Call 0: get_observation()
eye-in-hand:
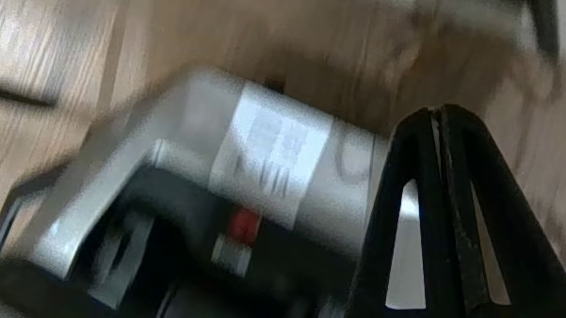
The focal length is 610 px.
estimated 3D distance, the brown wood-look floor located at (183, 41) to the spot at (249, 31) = 10.7 centimetres
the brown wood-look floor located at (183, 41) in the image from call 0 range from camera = 94.8 centimetres
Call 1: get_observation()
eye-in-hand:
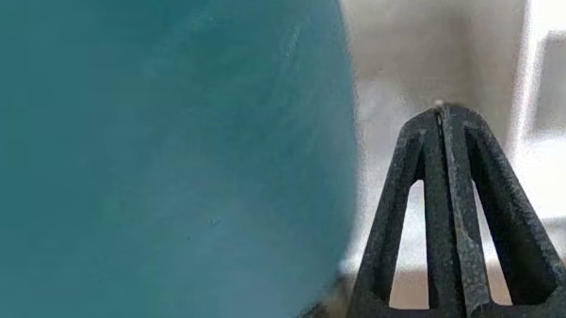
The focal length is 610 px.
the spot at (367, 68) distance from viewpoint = 125.3 centimetres
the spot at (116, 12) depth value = 12.3 centimetres
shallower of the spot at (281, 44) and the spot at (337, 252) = the spot at (281, 44)
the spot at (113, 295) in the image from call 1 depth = 20.0 centimetres
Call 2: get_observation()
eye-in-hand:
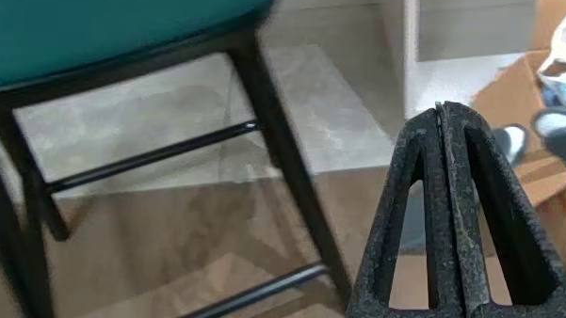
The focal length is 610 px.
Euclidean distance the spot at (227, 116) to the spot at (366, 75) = 31.5 centimetres
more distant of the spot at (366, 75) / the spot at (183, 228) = the spot at (366, 75)
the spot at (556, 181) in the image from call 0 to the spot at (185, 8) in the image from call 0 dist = 59.4 centimetres
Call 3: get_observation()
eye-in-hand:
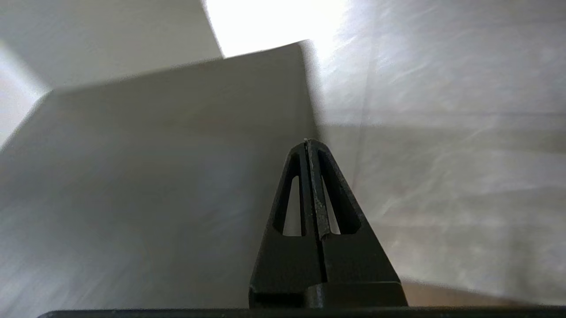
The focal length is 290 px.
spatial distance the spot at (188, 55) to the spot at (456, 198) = 87.2 centimetres
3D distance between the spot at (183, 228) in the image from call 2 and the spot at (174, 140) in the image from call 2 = 23.9 centimetres
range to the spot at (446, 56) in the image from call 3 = 119.3 centimetres
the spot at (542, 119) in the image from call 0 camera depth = 73.5 centimetres
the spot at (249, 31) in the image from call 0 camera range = 90.8 centimetres
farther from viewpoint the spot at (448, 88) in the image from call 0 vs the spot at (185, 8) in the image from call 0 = the spot at (185, 8) in the image from call 0
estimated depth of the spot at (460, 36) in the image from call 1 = 125.9 centimetres
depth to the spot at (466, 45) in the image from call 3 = 122.0 centimetres
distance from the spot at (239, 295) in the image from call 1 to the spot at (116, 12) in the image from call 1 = 13.8 centimetres
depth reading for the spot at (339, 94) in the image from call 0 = 84.6 centimetres
